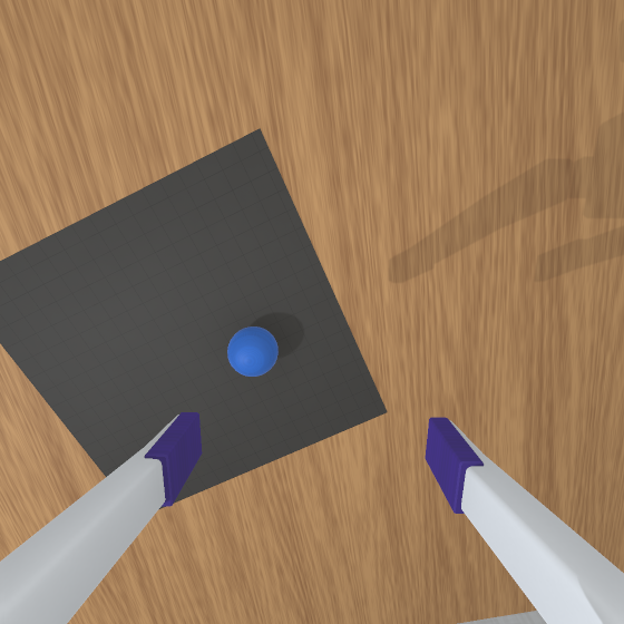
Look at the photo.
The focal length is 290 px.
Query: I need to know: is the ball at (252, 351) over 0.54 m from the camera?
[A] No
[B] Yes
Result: [A]
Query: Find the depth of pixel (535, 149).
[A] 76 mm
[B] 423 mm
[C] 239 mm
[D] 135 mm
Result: [C]
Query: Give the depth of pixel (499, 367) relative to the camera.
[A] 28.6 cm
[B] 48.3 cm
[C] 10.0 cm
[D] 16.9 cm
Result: [A]
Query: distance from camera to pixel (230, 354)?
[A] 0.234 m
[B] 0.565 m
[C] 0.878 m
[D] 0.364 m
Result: [A]
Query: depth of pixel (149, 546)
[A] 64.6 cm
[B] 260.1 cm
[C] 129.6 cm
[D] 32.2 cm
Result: [D]
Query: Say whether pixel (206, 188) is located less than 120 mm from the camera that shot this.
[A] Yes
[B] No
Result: [B]
